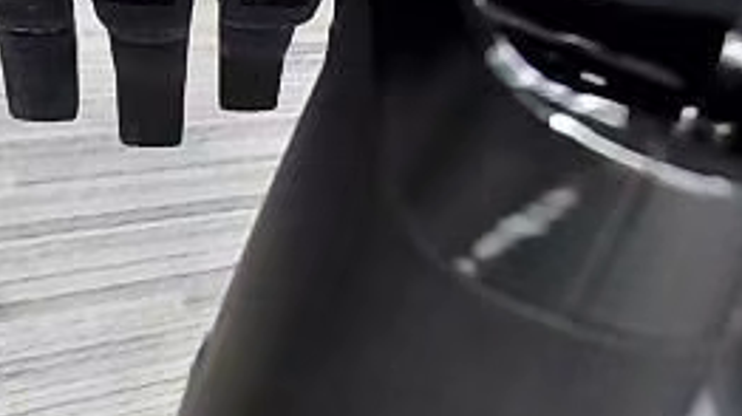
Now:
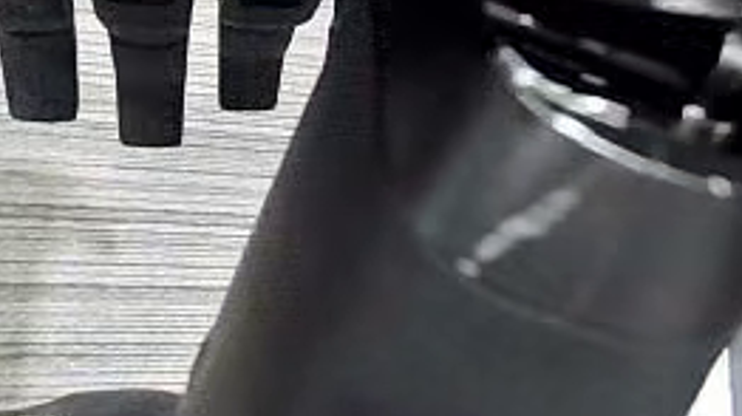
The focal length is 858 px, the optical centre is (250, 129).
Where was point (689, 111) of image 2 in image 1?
on the gripper
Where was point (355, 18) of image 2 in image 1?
on the gripper
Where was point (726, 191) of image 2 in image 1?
on the gripper
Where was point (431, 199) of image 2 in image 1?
on the gripper
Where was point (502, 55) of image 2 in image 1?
on the gripper
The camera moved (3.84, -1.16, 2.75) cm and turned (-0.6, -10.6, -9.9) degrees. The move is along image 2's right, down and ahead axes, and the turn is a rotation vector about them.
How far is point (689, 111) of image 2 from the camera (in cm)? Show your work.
Match in image 1: it moves with the camera, so can't triangulate
Estimated depth ≈ 6.6 cm
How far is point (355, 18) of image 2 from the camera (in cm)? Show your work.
Match in image 1: it moves with the camera, so can't triangulate
Estimated depth ≈ 7.6 cm
